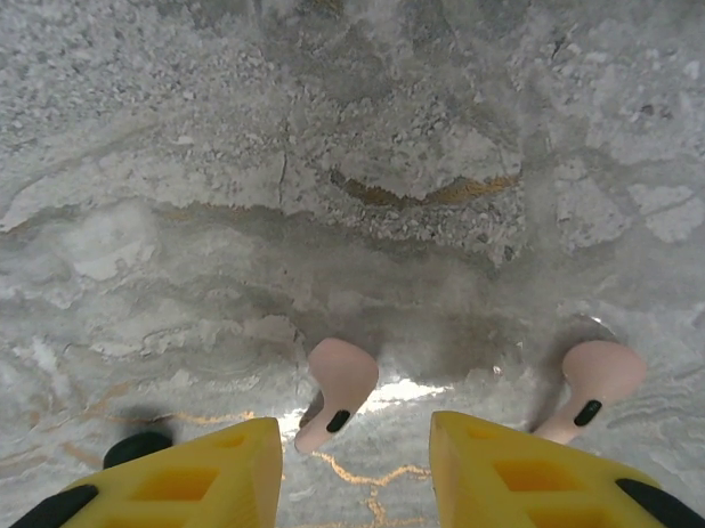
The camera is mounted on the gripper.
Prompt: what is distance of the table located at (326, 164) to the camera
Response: The camera is 0.096 m from the table located at (326, 164).

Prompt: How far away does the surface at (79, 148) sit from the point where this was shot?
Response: It's roughly 0.098 m from the lens.

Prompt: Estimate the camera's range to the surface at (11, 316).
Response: The camera is 0.111 m from the surface at (11, 316).

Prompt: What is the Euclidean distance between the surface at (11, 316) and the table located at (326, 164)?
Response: My estimate is 0.089 m.

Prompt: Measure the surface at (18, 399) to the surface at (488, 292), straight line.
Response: Just about 0.125 m.

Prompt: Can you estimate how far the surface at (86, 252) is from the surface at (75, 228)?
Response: Somewhere around 0.006 m.

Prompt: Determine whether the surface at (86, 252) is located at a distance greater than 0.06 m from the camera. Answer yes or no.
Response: yes

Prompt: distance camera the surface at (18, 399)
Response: 0.117 m or so.

